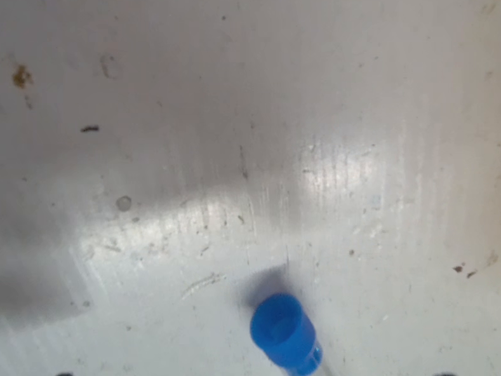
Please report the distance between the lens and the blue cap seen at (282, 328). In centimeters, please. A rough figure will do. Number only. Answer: 12
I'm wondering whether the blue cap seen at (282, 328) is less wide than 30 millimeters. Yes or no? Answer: yes
